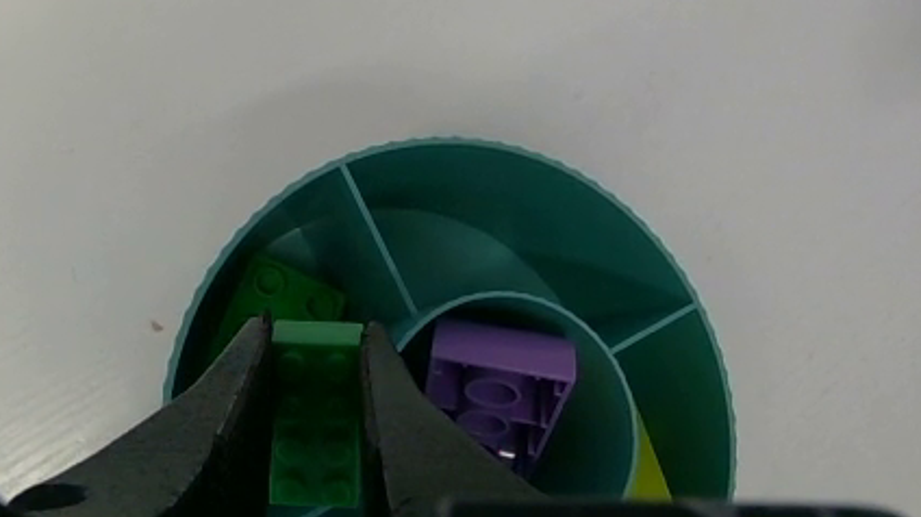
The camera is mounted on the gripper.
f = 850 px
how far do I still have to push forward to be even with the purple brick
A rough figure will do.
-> 13 mm
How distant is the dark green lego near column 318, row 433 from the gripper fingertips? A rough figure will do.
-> 19 mm
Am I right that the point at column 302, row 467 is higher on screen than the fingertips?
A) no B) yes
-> A)
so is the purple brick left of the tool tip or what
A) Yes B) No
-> B)
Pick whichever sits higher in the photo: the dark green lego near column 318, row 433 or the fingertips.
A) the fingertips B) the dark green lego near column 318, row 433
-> A)
